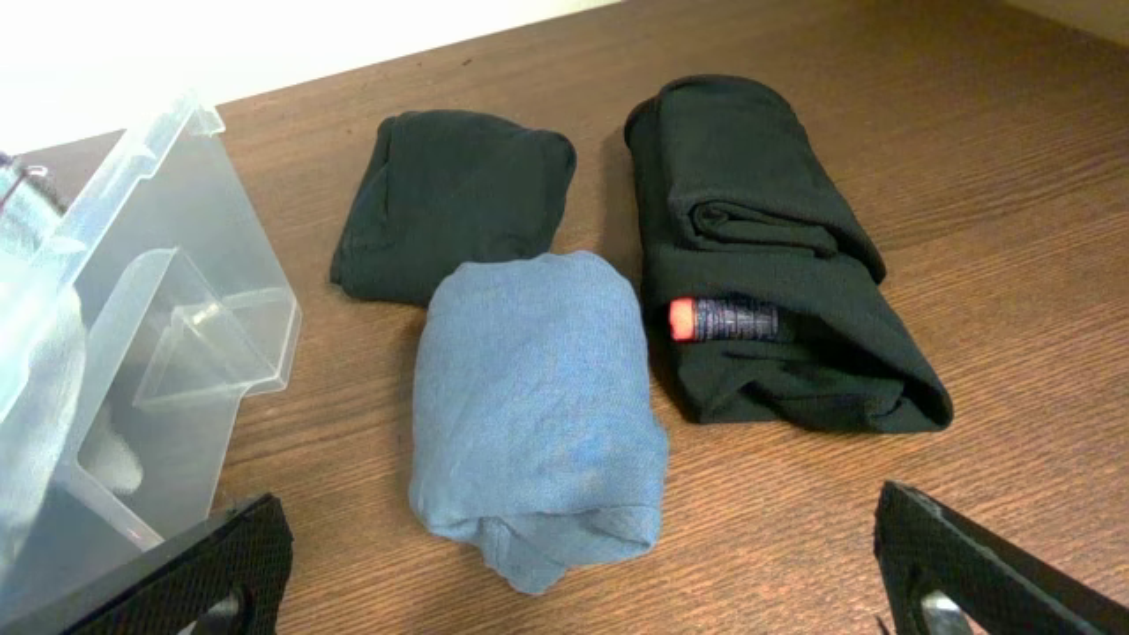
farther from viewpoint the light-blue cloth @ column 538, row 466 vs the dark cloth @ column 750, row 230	The dark cloth
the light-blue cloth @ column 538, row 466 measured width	89 mm
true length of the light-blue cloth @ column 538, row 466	126 mm
